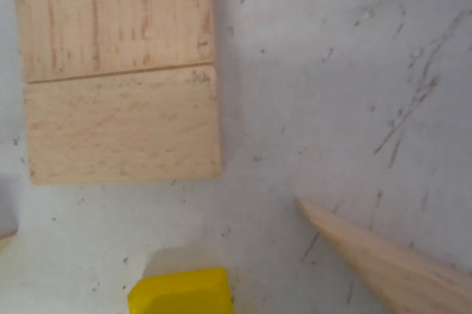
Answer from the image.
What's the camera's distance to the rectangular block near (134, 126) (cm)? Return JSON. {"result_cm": 9.5}
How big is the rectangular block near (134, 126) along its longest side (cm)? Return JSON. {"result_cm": 6.0}
